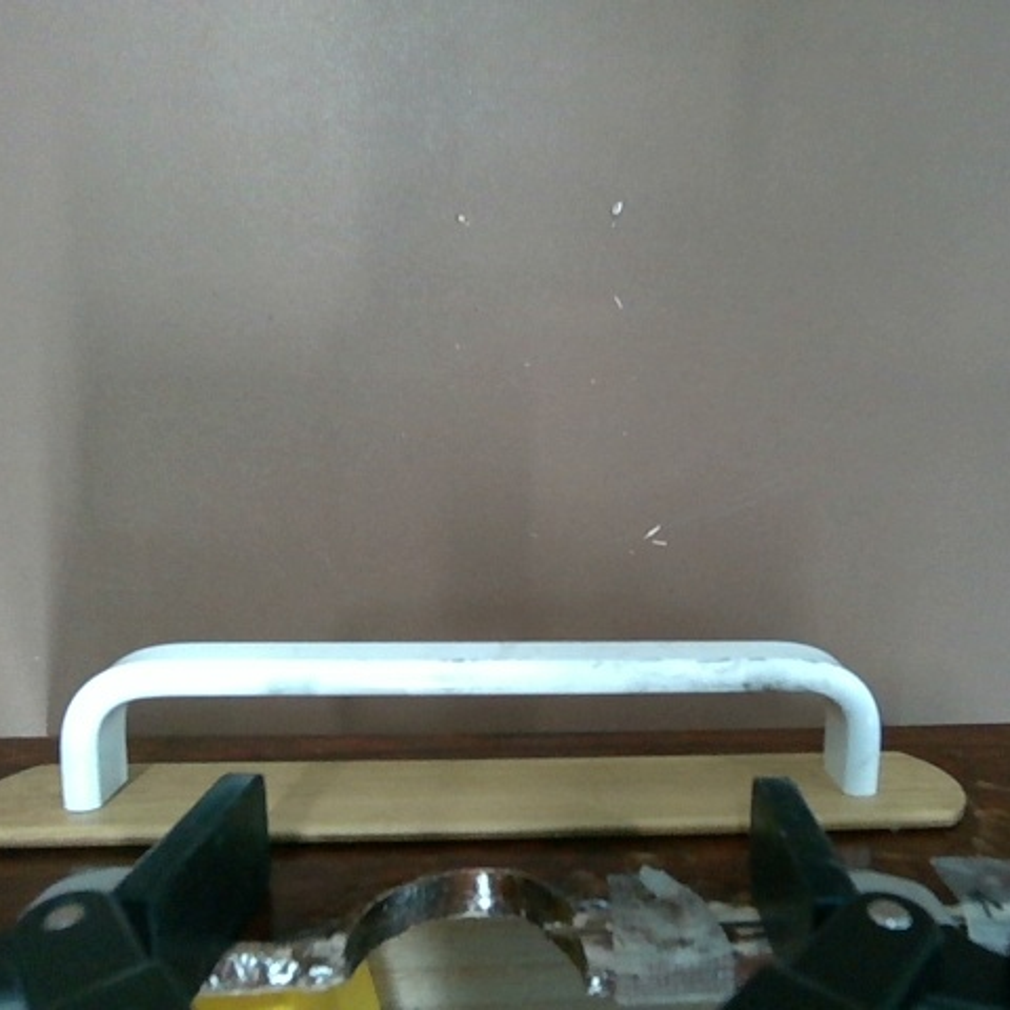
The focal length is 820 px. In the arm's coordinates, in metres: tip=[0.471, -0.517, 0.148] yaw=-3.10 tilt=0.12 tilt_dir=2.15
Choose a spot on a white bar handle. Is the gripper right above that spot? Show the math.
White bar handle: pixel (211, 668)
Where the gripper would land: (510, 822)
Offset right in the image ≈ -0.061 m
Offset up in the image ≈ 0.031 m
Image right, in the arm's axes = (cos(yaw), sin(yaw)) = (cos(-3.10), sin(-3.10)) = (-0.999, -0.042)
Image up, in the arm's axes = (-sin(yaw), cos(yaw)) = (0.042, -0.999)
Move = offset right × image right + offset up × image up = -0.061 × (-0.999, -0.042) + 0.031 × (0.042, -0.999) = (0.062, -0.028) m
New position = tip + move = (0.471, -0.517) + (0.062, -0.028) = (0.533, -0.545) m
Length of the move = √(0.062² + (-0.028)²) = 0.068 m
Lined up (within 0.02 m)? 0.068 ≥ 0.02, so no
